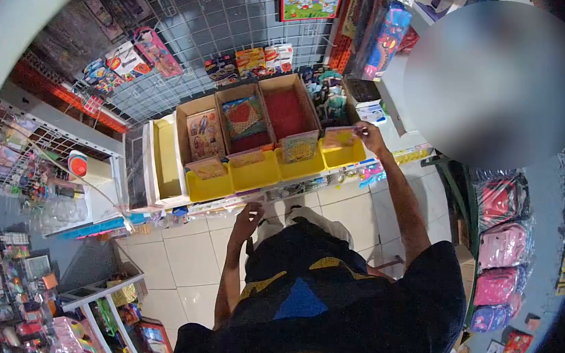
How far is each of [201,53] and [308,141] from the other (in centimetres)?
43.8

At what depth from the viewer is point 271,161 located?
28.00 inches

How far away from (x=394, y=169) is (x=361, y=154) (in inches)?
16.51

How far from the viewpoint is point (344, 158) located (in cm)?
82.9

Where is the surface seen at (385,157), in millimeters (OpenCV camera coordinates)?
(280, -48, 520)

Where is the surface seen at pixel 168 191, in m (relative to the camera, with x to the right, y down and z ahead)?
(-0.439, 0.063, 0.730)

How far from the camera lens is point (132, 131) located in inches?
27.12

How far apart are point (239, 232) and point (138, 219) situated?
58.2 centimetres

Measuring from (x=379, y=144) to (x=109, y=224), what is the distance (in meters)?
1.211

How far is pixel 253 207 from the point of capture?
61.1 centimetres

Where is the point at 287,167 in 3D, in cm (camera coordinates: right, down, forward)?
(1.8, -3.2, 74.3)

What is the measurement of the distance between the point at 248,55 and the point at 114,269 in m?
1.764

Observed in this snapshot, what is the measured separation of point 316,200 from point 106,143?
1290mm

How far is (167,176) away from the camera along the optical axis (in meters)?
0.731

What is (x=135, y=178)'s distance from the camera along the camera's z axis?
2.117ft

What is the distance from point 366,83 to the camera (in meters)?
0.791

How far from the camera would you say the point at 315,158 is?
755 mm

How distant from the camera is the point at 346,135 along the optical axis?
669mm
